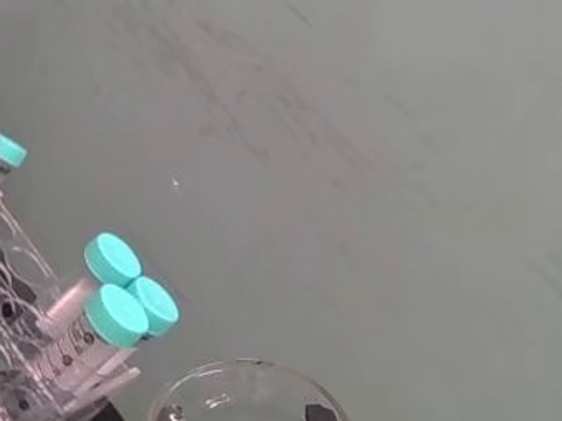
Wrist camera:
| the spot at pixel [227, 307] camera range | 74.9cm |
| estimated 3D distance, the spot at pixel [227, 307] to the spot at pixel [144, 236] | 13.2cm |
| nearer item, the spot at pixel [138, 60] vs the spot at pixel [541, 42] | the spot at pixel [541, 42] |
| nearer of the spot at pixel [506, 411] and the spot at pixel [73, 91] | the spot at pixel [506, 411] |
